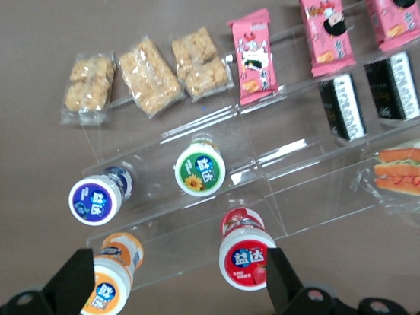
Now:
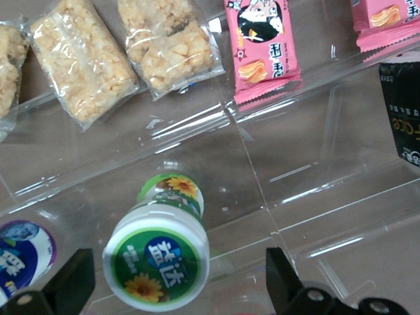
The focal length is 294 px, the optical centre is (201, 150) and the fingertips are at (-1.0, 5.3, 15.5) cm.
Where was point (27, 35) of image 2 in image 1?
[116, 63]
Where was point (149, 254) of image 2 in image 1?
[197, 164]
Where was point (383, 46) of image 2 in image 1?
[327, 73]
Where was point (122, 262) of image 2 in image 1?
[184, 168]
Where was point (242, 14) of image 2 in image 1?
[244, 54]
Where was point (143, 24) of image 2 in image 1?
[187, 58]
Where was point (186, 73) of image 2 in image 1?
[212, 86]
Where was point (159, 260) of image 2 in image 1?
[201, 168]
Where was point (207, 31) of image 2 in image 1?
[224, 62]
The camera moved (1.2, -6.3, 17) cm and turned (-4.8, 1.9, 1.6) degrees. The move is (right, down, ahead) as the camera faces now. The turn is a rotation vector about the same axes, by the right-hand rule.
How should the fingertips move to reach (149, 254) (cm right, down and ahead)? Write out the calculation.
Match in image 1: (197, 164)
Lens distortion: small
Without the rotation = (197, 164) rotated by (4.8, -1.9, -1.6) degrees = (187, 140)
Disparity in y = 140 - 254 = -114 px
Pixels from centre = 140 - 150 = -10 px
Depth = (focal length * move down - pixels from centre * move ahead) / disparity = (294 * (-6.3) - (-10) * 17) / (-114) = (-1852.2 - (-170)) / (-114) = -1682.2 / (-114) = 14.8 cm
Right of the camera = (x - centre x) * depth / focal length = (149 - 201) * 14.8 / 294 = -2.6 cm
Down from the camera = (y - centre y) * depth / focal length = (254 - 150) * 14.8 / 294 = 5.2 cm
Offset = (right, down, depth) - fingertips = (-2.6, 5.2, 14.8) - (-1.0, 5.3, 15.5) = (-1.6, -0.1, -0.7) cm
Is that point where the fingertips would close? yes
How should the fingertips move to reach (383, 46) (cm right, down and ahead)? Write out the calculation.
Match in image 1: (327, 73)
Lens distortion: small
Without the rotation = (327, 73) rotated by (4.8, -1.9, -1.6) degrees = (316, 44)
Disparity in x = 316 - 383 = -67 px
Pixels from centre = 316 - 201 = 115 px
Depth = (focal length * move right - pixels from centre * move ahead) / disparity = (294 * 1.2 - 115 * 17) / (-67) = (352.8 - 1955) / (-67) = -1602.2 / (-67) = 23.9 cm
Right of the camera ≈ 15.0 cm
Down from the camera ≈ -8.6 cm
Offset = (right, down, depth) - fingertips = (15.0, -8.6, 23.9) - (-1.0, 5.3, 15.5) = (16.0, -13.9, 8.4) cm
Is that point where the fingertips would close? no
